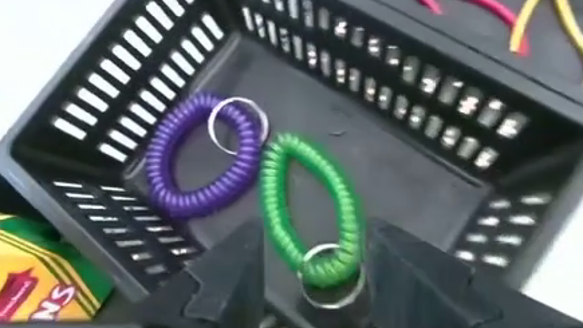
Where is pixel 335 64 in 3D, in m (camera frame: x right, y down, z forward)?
(0.017, -0.039, 0.171)

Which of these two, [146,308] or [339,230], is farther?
[339,230]

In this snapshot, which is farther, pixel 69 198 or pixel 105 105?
pixel 105 105

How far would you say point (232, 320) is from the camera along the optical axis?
6.8 centimetres

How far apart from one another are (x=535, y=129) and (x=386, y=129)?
0.060 meters

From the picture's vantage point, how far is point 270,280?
0.171m

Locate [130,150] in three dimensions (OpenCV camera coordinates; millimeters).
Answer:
(-72, -6, 191)

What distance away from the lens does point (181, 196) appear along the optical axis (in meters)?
0.182

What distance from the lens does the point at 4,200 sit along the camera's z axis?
0.506 feet

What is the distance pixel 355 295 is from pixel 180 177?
89mm

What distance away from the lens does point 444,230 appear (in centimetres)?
16.2

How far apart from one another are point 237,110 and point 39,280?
0.099 meters

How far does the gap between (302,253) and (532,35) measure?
0.411 feet

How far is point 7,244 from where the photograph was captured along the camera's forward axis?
0.422 ft

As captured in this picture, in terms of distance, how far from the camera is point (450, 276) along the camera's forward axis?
2.87 inches

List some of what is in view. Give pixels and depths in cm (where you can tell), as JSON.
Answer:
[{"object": "purple coil", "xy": [197, 154], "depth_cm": 19.0}, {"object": "black mesh tray", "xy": [136, 47]}]

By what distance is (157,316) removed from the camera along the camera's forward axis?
0.197ft

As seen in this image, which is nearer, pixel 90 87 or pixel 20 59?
pixel 90 87
